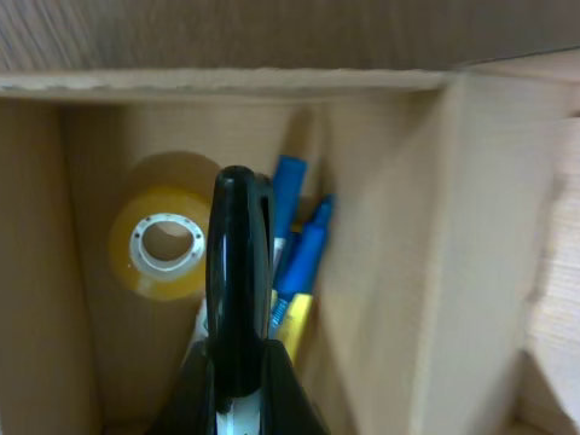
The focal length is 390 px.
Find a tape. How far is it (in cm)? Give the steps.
Location: (167, 212)
Edges: (154, 298), (162, 187)
Span in pixels = sqrt((162 - 154)**2 + (298 - 187)**2) = 111 px
Actual span ~ 5.7 cm
Depth = focal length * actual span / span in pixels = 390 * 5.7 / 111 = 20.0 cm
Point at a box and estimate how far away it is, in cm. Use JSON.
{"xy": [430, 145], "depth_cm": 12.0}
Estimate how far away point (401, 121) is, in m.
0.134
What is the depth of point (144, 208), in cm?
19.1
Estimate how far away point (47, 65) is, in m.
0.183
